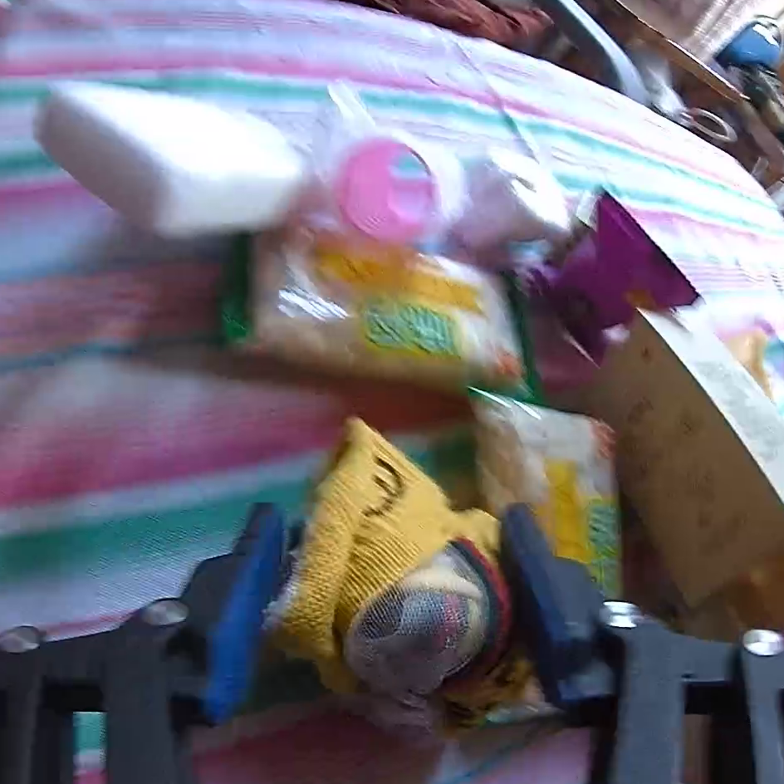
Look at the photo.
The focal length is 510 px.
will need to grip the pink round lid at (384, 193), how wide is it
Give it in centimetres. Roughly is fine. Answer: Roughly 3 cm
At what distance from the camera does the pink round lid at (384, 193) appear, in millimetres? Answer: Roughly 146 mm
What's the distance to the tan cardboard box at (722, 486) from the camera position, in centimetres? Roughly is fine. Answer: Roughly 14 cm
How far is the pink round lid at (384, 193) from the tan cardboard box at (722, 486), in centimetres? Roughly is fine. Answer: Roughly 14 cm
